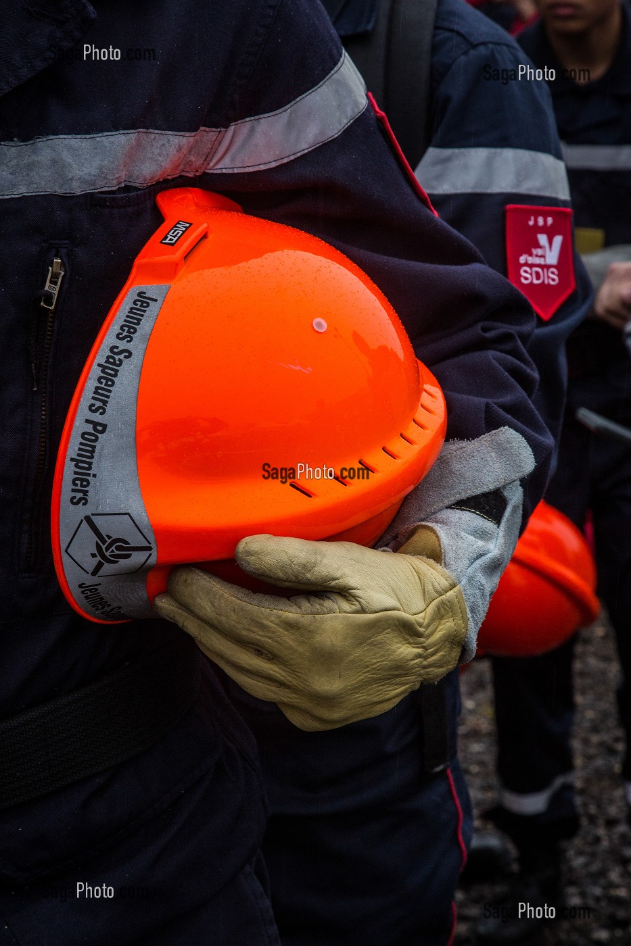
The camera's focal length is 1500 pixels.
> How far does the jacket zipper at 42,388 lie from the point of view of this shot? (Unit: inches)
~33.0 inches
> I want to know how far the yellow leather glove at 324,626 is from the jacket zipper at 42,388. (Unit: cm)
~20.6 centimetres
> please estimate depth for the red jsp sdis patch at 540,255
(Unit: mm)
~1202 millimetres
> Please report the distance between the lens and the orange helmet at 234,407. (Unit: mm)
~807 millimetres
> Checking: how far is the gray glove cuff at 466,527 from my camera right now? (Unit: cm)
~91.3 centimetres
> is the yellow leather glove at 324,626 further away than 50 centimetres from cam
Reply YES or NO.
YES
